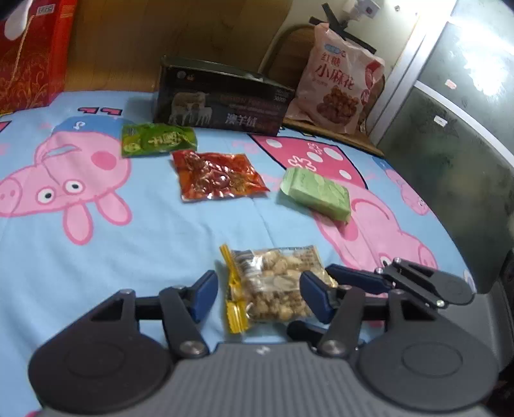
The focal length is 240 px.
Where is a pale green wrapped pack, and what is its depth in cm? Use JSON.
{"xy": [316, 192], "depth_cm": 25.1}
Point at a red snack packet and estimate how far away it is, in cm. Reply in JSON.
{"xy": [218, 174], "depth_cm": 22.6}
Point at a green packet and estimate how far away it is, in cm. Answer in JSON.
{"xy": [157, 139], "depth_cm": 23.5}
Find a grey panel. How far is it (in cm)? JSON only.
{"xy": [456, 160], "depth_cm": 44.7}
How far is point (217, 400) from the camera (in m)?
0.041
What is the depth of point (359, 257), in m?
0.236
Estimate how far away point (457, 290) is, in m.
0.144
